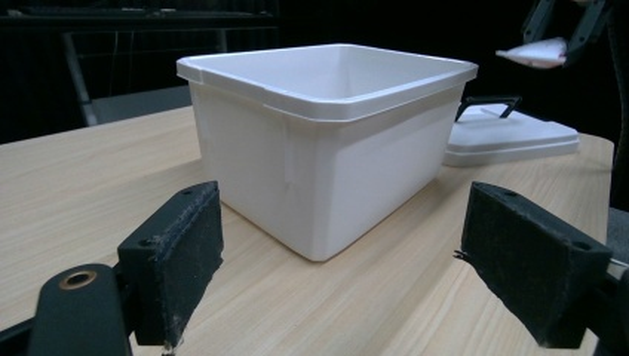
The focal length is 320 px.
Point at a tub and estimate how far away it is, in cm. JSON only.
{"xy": [327, 140], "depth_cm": 19.6}
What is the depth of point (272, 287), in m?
0.229
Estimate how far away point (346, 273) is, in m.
0.243
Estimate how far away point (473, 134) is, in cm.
43.8
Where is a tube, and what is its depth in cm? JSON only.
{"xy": [536, 52], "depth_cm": 23.0}
